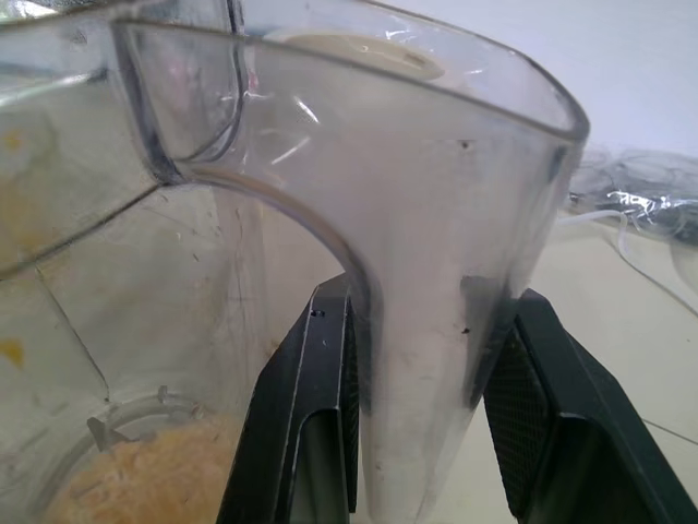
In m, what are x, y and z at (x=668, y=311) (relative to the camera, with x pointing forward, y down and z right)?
(0.328, 0.039, 0.246)

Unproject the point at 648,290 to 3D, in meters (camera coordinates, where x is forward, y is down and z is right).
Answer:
(0.344, 0.024, 0.242)

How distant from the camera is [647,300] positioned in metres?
0.333

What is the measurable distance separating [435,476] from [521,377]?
0.048 meters

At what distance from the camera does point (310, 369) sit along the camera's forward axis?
0.063m

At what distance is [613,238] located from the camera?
15.32 inches

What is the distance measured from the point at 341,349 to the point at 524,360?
2.8cm

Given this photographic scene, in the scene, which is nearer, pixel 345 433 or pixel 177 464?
pixel 345 433

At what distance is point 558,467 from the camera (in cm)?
6.1

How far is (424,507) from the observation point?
10.4 centimetres

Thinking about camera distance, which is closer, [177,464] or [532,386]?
[532,386]

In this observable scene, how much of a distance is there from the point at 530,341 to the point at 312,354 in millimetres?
34

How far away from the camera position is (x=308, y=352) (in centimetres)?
6.5

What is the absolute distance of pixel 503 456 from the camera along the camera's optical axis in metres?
0.073

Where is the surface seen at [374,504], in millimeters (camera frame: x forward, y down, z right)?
(97, 56, 6)

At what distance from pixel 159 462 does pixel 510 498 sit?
11.6cm

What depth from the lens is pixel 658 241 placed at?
391 millimetres

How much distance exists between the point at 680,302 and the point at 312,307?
38.0cm

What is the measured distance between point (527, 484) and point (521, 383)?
0.015m

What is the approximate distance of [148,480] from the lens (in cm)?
13.5
